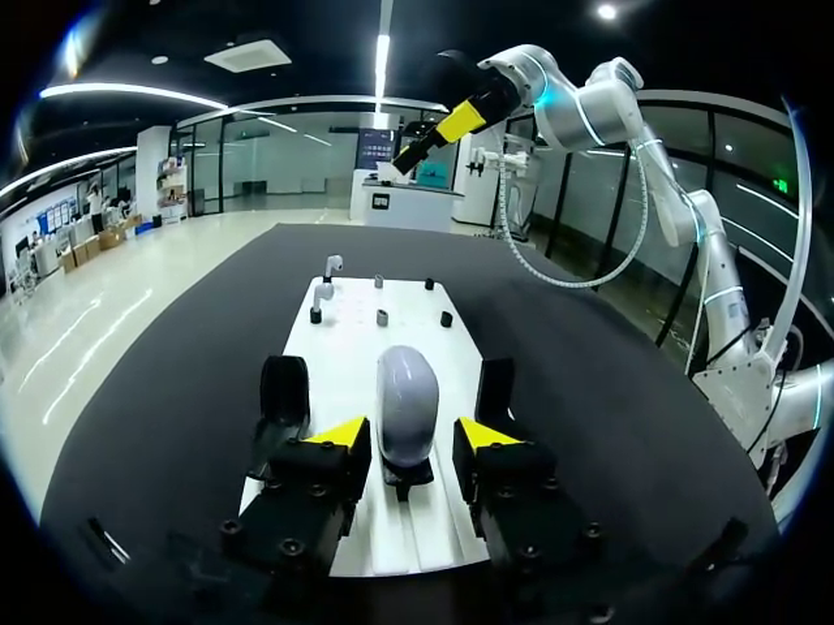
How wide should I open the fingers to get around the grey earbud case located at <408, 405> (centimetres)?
2.2
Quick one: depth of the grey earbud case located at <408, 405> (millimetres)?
93
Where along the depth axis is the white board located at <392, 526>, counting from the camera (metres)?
0.096
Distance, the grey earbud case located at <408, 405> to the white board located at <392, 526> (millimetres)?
63
